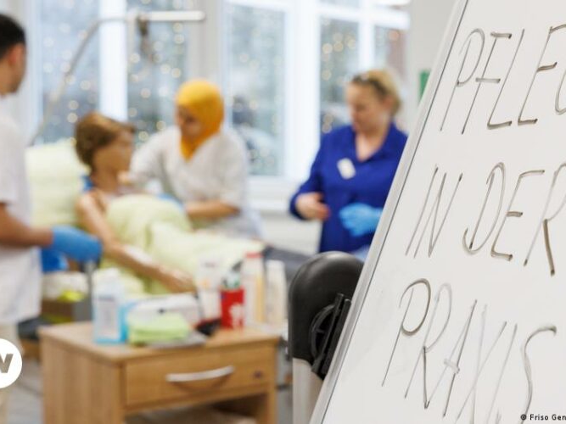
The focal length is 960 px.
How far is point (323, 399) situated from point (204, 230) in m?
2.94

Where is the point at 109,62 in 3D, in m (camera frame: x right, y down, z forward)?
(-0.99, -0.85, 5.49)

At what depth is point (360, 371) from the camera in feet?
2.80

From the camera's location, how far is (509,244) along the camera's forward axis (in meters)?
0.70

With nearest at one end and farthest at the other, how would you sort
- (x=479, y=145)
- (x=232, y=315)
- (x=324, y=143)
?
1. (x=479, y=145)
2. (x=232, y=315)
3. (x=324, y=143)

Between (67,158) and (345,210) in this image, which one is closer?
(345,210)

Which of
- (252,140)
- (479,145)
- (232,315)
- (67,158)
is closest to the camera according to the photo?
(479,145)

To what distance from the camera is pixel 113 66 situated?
5.50m

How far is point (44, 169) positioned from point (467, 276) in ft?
11.7

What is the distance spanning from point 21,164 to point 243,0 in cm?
286

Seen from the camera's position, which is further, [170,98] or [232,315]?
[170,98]

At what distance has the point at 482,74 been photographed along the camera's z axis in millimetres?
812

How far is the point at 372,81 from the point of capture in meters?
3.38

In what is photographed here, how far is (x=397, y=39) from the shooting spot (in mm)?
5346

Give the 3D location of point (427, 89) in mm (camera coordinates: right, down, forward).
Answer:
(133, -113, 889)

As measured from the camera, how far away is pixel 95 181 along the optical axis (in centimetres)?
374

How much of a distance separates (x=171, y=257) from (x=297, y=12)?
7.00ft

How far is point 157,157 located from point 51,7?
1892 millimetres

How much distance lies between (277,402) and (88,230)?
94 cm

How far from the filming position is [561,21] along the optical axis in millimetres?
719

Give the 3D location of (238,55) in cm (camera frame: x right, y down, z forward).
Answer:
(-24, -85, 525)

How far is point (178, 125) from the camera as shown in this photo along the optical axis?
4.02m

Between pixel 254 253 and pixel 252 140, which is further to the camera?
pixel 252 140
